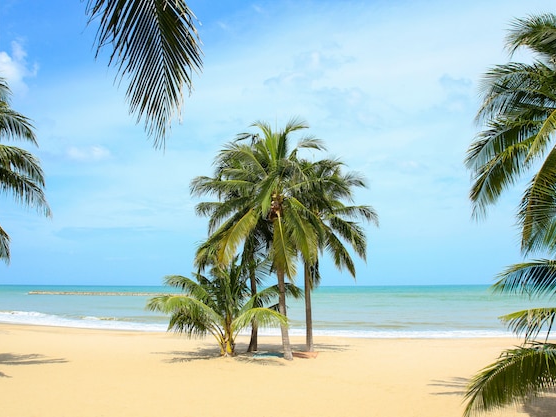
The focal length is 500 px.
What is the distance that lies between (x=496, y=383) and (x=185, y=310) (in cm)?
872

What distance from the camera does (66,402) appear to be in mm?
8250

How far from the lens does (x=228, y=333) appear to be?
44.6 feet

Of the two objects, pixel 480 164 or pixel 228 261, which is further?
pixel 228 261

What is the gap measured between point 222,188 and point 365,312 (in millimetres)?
27110

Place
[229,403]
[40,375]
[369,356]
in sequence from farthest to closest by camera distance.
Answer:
[369,356] → [40,375] → [229,403]

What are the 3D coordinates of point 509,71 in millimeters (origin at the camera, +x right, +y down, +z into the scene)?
(3947, -2336, 8469)

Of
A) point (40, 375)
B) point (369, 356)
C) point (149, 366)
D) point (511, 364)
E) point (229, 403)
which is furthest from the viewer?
point (369, 356)

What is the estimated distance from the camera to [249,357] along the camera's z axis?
533 inches

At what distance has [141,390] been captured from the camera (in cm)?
942

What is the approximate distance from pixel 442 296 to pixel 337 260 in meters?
53.6

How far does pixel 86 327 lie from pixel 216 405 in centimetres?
2018

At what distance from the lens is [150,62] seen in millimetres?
3346

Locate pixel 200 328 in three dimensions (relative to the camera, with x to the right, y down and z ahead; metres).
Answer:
(-2.06, 3.19, 13.19)

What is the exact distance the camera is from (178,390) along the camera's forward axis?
9.50 m

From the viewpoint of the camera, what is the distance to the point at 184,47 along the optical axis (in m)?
3.30

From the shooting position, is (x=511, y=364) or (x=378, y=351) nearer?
(x=511, y=364)

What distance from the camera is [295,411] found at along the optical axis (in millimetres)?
8094

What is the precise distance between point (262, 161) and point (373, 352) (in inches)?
290

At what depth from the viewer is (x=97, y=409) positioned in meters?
7.90

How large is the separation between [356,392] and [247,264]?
5.65 m

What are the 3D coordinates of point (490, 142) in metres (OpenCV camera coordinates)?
(3.77, -1.17, 8.82)

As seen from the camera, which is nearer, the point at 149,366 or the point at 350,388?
the point at 350,388
